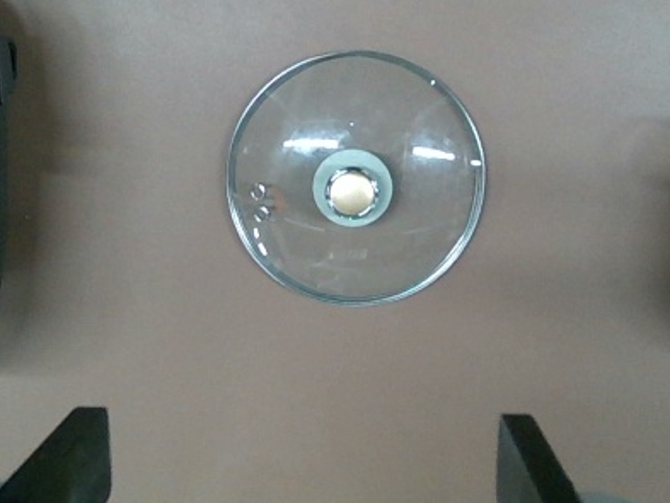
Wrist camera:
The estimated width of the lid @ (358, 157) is 24 cm.
